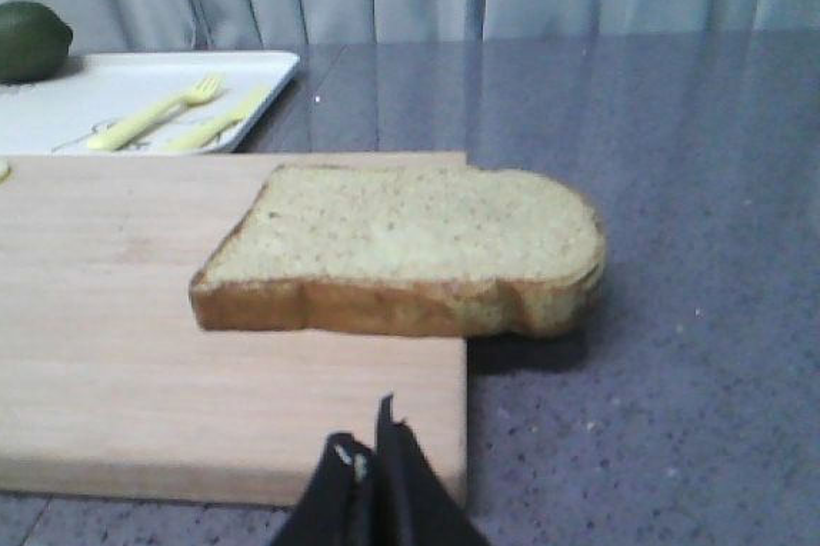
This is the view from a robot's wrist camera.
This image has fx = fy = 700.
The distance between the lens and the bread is two hundred fifty-seven millimetres.
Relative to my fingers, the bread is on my right.
